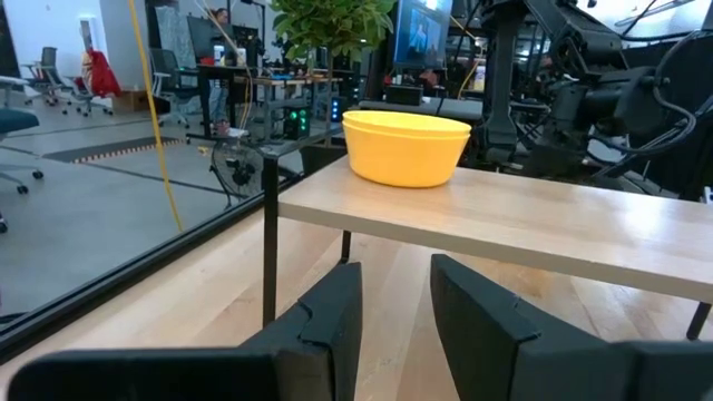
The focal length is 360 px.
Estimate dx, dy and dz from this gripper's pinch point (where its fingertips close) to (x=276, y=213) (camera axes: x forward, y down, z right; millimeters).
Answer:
(152, -12, -70)

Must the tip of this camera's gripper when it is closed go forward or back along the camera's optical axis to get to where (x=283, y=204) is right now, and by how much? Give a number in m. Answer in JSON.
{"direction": "forward", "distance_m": 0.150}

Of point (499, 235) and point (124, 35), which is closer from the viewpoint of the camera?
point (499, 235)

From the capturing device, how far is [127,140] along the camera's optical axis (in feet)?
12.454

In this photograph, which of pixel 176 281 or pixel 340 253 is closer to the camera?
pixel 176 281

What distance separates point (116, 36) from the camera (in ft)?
13.806

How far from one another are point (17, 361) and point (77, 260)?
6.168 ft

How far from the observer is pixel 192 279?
15.86 inches

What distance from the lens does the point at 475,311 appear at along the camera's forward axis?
2.88 inches

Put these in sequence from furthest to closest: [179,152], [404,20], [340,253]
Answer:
1. [179,152]
2. [404,20]
3. [340,253]

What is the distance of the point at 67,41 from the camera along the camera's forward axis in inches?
157.37

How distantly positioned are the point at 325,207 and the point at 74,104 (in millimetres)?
5373

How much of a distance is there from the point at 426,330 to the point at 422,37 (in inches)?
42.70

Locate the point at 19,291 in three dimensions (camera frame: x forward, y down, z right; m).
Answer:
(1.513, 0.369, -1.441)

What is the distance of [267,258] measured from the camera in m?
0.272

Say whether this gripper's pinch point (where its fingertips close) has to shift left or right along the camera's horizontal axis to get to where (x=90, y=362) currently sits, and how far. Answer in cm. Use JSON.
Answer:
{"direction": "left", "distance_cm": 3.7}

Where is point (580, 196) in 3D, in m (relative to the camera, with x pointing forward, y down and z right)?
(0.328, -0.007, 0.203)

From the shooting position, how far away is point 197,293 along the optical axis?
380 mm

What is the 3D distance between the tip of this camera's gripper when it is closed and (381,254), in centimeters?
39.2

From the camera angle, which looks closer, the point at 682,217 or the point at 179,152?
the point at 682,217

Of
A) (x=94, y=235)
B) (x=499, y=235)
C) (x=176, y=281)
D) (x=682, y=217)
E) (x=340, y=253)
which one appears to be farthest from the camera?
(x=94, y=235)

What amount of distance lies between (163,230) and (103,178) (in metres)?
1.174

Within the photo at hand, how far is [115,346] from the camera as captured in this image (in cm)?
30.3

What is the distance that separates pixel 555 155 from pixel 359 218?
0.355m

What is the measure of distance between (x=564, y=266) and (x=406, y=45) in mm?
1004

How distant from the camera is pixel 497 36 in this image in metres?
0.654

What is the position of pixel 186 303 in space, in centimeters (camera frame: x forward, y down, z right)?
(36.3, 10.1, -17.5)
